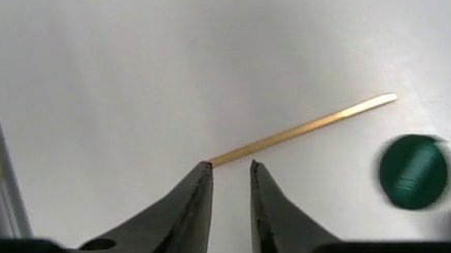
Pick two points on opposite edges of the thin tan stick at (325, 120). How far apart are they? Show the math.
Physical span ≈ 14.8 cm
Opposite edges: (211, 163), (395, 95)
Span in pixels = √((395 − 211)² + (163 − 95)²) = 196 px
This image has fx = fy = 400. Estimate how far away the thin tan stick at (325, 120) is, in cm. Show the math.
Depth = focal length × physical span ÷ span in pixels = 400 × 14.8 ÷ 196 = 30.2 cm
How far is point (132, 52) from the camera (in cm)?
35.5
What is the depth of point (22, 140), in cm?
37.1
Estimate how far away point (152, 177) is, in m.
0.33
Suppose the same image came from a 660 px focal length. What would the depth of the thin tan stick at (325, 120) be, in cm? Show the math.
Depth = focal length × physical span ÷ span in pixels = 660 × 14.8 ÷ 196 = 49.8 cm
